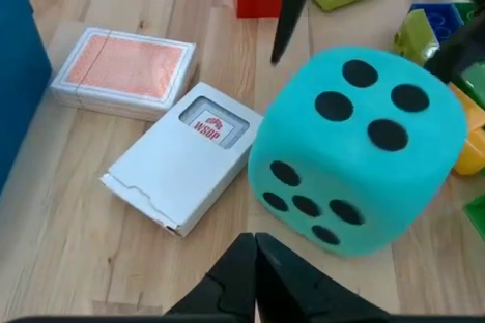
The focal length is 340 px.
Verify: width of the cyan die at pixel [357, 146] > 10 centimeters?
No
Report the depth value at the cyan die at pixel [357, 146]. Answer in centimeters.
13.8 centimeters
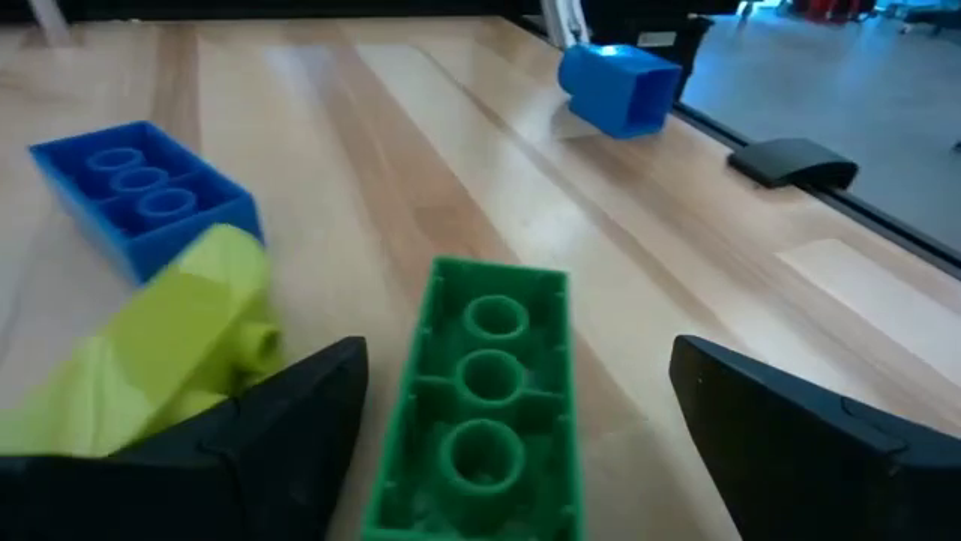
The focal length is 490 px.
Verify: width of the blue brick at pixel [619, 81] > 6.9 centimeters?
No
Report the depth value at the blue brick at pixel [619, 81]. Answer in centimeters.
21.8 centimeters
